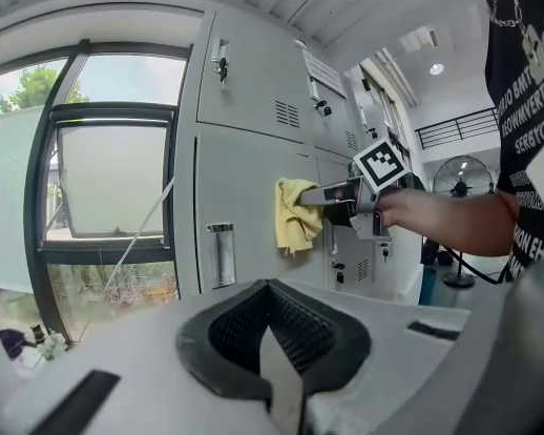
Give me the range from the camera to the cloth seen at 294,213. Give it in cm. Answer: 29.9
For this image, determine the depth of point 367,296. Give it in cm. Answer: 51.6
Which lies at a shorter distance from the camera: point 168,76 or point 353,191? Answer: point 353,191
